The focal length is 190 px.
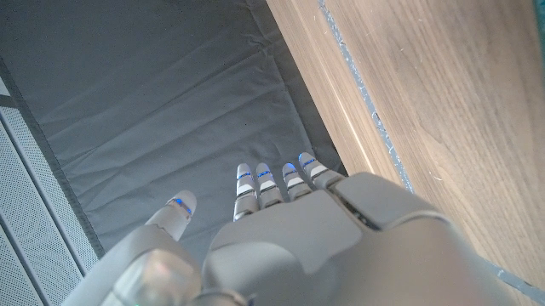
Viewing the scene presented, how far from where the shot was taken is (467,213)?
0.696ft

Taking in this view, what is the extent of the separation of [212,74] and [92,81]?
1.208ft

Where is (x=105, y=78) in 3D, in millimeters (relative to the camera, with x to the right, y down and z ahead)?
(-493, -219, 576)

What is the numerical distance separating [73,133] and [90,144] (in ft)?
0.195

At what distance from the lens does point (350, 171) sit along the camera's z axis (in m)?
0.537

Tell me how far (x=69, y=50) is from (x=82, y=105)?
0.503ft

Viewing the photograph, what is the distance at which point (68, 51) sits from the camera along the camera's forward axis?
22.65 inches

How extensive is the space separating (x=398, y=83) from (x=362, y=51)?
2.62 inches

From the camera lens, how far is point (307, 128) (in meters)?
0.574

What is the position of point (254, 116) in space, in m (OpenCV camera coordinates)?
(-0.043, -0.115, 0.575)

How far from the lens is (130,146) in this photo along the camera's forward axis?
0.593m

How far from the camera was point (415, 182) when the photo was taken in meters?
0.280

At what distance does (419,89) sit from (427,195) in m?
0.147

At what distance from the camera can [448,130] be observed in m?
0.187

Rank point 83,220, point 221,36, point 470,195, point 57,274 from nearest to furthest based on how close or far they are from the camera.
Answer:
point 470,195 → point 221,36 → point 83,220 → point 57,274

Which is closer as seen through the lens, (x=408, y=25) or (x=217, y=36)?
(x=408, y=25)

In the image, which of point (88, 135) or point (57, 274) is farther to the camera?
point (57, 274)

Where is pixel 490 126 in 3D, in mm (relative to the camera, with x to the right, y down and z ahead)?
(174, -22, 150)

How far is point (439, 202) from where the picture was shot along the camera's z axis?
24.8 cm

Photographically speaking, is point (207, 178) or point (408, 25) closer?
point (408, 25)

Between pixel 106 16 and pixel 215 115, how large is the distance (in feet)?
1.359

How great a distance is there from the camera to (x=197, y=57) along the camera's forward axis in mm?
562

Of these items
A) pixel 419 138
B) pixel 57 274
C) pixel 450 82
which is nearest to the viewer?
pixel 450 82
